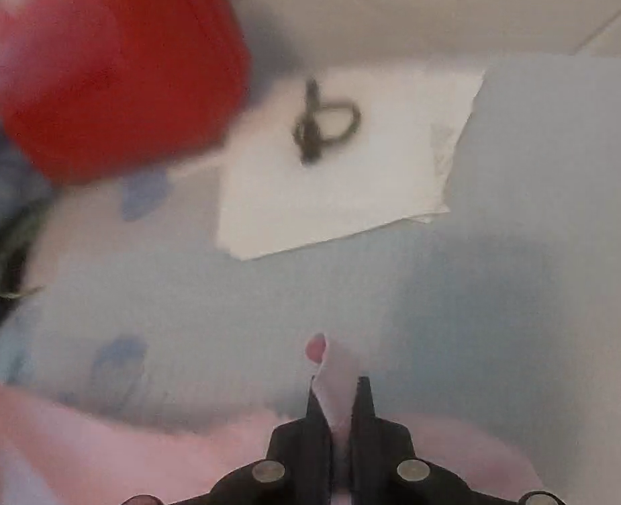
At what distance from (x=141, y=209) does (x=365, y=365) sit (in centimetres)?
25.8

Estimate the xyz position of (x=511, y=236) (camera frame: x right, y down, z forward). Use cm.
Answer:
(11.5, -1.1, 21.7)

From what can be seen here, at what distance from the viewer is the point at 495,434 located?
0.527 feet

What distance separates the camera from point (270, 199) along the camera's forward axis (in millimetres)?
296

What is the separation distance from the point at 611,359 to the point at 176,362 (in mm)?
248

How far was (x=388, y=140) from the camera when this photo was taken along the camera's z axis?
29.3cm

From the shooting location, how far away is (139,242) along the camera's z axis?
12.97 inches

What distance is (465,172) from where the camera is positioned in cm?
25.4

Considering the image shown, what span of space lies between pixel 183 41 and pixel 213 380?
0.919 feet

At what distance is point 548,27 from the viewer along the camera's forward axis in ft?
1.40

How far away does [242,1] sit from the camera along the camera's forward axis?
51.0cm

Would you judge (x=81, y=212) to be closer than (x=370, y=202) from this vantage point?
No

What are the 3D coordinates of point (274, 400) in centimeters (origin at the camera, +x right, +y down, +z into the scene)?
(-2.0, 7.8, 20.9)

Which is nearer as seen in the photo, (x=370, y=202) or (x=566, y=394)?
(x=566, y=394)

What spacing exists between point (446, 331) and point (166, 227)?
0.24 m

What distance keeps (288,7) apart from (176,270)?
0.42 metres

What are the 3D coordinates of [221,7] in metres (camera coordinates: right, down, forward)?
(-0.092, -0.242, 0.351)

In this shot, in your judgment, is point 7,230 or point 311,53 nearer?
point 7,230

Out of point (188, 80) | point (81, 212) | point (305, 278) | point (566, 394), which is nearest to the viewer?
point (566, 394)

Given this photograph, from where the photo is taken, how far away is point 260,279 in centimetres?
26.0

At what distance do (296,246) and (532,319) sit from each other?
14.9cm

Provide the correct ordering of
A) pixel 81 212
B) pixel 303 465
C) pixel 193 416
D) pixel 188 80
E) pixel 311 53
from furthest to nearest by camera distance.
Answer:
pixel 311 53 → pixel 81 212 → pixel 188 80 → pixel 193 416 → pixel 303 465

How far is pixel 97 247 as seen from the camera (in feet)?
1.16
